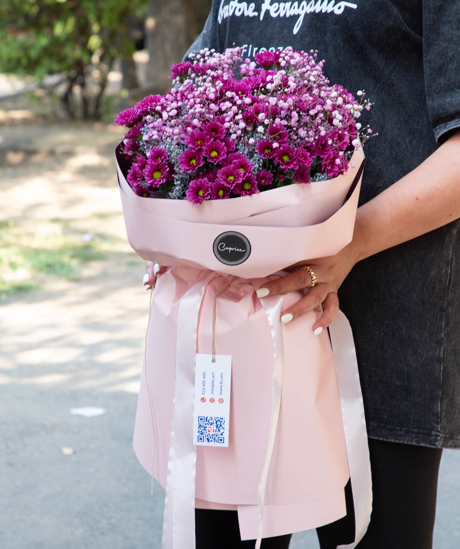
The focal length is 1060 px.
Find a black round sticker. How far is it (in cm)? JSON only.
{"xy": [231, 248], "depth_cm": 123.8}
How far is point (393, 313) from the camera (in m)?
1.416
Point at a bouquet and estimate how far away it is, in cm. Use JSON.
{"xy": [240, 127], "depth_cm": 123.9}
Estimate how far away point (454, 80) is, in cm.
126.9
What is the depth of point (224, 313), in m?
1.300
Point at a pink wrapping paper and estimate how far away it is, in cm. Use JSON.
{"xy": [249, 348], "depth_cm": 129.3}
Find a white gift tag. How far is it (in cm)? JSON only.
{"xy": [212, 400], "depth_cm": 130.3}
